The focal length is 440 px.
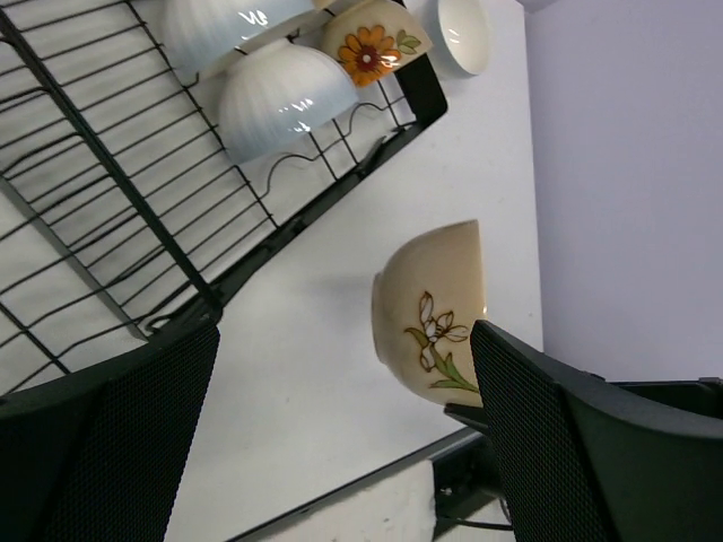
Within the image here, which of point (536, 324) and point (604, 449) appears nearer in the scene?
point (604, 449)

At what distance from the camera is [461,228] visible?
0.801 ft

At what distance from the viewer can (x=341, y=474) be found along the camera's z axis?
1.581 feet

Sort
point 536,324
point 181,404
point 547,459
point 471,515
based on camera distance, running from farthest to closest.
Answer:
point 536,324 > point 471,515 > point 181,404 > point 547,459

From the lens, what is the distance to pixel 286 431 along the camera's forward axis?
43.6 cm

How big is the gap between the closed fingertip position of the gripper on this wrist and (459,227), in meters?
0.123

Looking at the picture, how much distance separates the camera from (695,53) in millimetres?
649

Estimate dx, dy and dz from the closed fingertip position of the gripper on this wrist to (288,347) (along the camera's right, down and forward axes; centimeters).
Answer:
(-6.5, 5.5, 29.1)

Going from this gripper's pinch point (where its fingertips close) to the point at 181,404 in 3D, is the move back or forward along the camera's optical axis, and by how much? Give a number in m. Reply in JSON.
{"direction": "back", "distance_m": 0.030}

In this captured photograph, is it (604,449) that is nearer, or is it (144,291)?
(604,449)

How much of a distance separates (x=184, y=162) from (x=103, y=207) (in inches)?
2.90

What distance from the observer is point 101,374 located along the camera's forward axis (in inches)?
3.64

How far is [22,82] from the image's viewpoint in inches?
11.65

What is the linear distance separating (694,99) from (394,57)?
0.543 meters

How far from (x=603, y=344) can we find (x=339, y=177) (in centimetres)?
58.5

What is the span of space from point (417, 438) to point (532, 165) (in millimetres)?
523

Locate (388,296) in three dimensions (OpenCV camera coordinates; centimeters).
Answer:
(1.6, 1.3, 25.3)

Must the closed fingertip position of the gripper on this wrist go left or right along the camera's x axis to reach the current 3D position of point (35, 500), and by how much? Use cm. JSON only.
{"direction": "left", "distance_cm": 4.5}

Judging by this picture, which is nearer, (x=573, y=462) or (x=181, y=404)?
(x=573, y=462)

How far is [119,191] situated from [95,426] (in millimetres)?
301

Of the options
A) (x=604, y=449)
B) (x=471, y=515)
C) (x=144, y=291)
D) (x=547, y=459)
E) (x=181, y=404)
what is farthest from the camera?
(x=471, y=515)

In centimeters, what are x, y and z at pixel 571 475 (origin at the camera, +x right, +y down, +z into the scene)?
(3.8, 3.6, 7.8)

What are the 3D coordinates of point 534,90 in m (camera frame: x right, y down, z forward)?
(0.331, -0.347, 0.831)

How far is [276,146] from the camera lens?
327 millimetres

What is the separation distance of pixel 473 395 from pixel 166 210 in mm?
273

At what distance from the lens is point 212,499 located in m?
0.385

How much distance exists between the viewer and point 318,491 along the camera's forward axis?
0.459 meters
